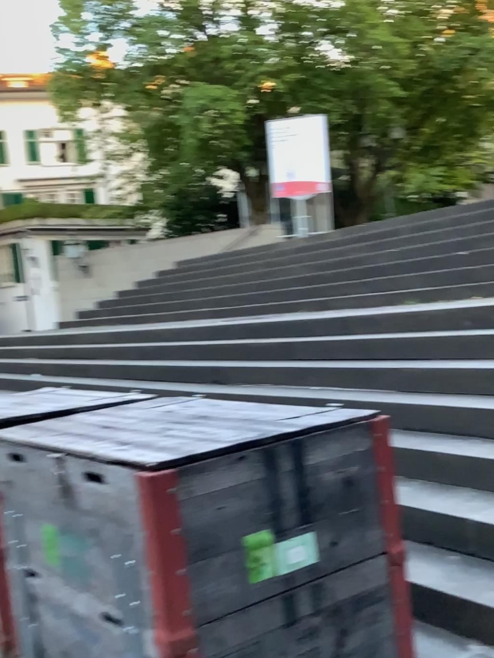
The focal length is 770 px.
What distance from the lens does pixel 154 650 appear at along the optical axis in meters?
1.91

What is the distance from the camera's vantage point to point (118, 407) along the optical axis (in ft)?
9.51

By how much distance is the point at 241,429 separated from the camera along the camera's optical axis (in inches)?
85.2

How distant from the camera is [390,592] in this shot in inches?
88.2

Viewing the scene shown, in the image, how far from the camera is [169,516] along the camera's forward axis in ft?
6.00

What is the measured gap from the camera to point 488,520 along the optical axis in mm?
2910

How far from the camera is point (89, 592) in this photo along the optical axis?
7.42 feet

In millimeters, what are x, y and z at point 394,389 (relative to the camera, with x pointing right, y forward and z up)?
(838, 4369, -348)

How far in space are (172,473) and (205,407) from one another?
2.70ft

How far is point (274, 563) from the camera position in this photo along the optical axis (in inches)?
78.2

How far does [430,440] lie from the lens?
3.70 metres

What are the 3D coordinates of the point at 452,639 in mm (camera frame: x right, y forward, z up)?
(694, 2569, -1053)

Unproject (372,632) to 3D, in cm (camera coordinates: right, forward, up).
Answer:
(36, 219, -88)
